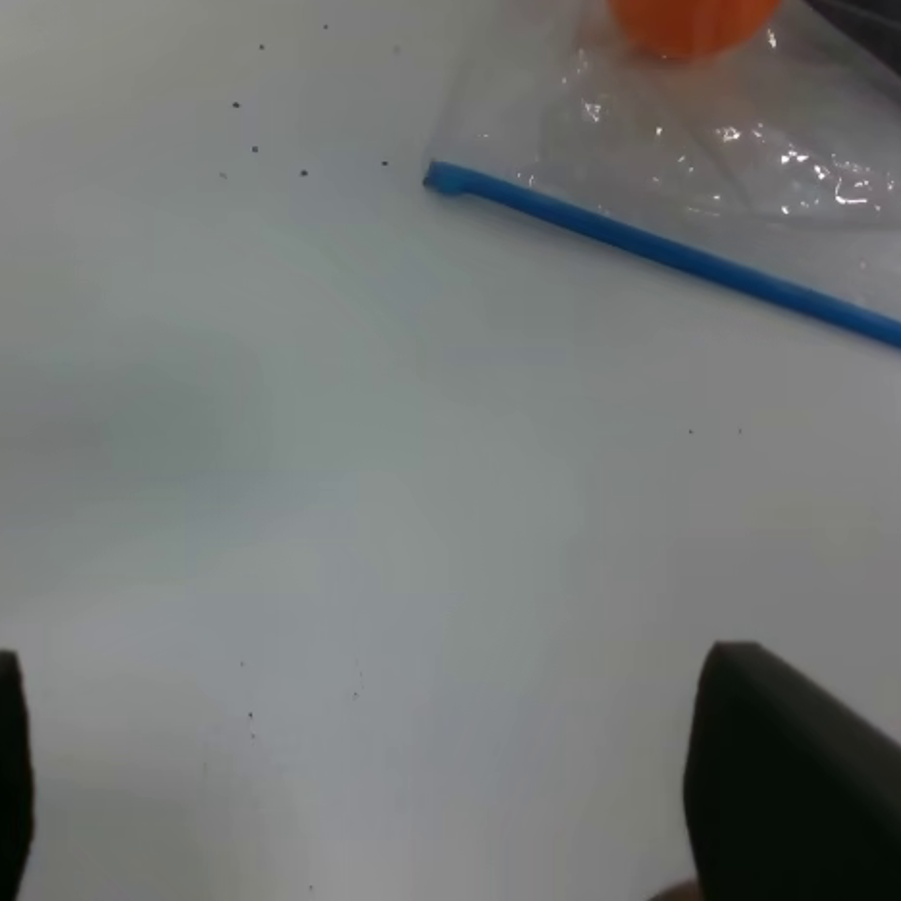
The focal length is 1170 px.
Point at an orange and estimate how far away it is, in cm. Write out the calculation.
Pixel: (680, 16)
Endpoints: (617, 18), (767, 18)
Apparent span = 767 - 617 = 150 px
Actual span ≈ 4.7 cm
Distance = focal length × actual span / apparent span = 1170 × 4.7 / 150 = 36.7 cm
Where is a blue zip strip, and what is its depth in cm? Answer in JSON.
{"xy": [449, 180], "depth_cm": 37.0}
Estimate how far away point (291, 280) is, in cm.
35.5
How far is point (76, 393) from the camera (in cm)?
33.7
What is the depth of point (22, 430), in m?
0.332
